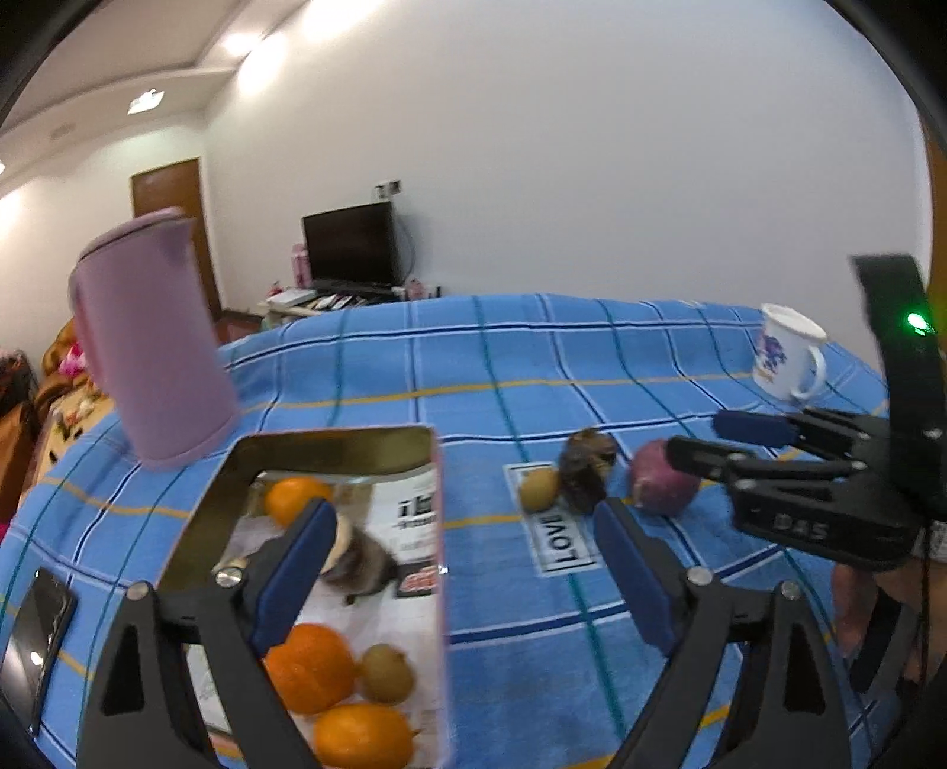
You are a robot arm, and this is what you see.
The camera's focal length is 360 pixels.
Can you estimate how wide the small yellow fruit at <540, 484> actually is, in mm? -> Probably around 25 millimeters.
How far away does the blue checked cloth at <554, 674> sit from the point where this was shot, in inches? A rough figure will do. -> The camera is 5 inches from the blue checked cloth at <554, 674>.
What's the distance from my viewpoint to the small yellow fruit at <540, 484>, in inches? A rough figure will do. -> It's 9 inches away.
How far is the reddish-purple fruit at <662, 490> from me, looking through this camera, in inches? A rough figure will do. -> About 8 inches.
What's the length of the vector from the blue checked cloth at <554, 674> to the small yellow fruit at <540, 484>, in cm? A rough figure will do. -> Roughly 11 centimeters.
